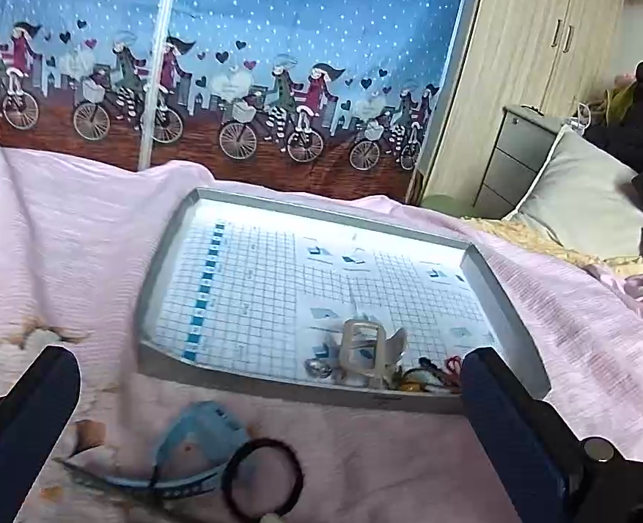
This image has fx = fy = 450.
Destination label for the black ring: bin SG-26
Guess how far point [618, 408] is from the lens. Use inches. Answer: 14.7 inches.
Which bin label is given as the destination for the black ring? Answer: The black ring should go to bin SG-26.
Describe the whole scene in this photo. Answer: A shallow grey tray with a white, grid-patterned bottom sits on a pink bed cover, with a few small items gathered near its front edge, while a light blue item and a black ring lie on the cover in front of it. Behind the bed are a panel printed with cartoon cyclists and hearts, a pale wooden cabinet, a grey drawer unit and a light pillow. Two dark gripper fingers reach in from the lower left and right.
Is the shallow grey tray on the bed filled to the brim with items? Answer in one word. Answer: No
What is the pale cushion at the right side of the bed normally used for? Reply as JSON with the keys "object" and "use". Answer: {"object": "pillow", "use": "resting the head on while lying down"}
